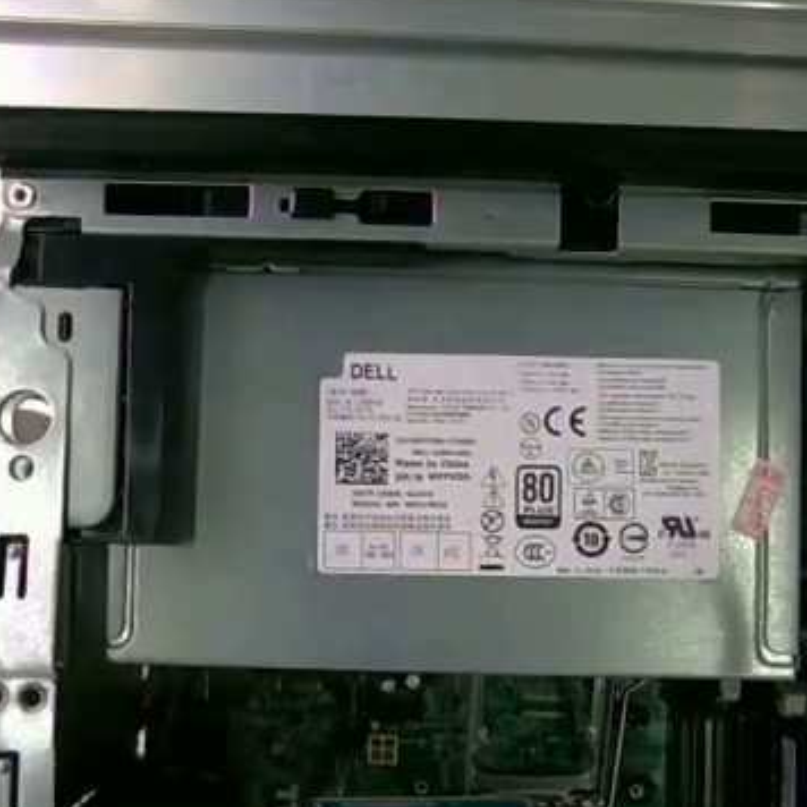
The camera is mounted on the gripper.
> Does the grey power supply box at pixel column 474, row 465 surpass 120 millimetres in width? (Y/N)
N
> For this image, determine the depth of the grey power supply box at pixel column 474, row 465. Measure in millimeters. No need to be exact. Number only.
173
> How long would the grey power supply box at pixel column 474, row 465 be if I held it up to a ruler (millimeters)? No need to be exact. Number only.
117
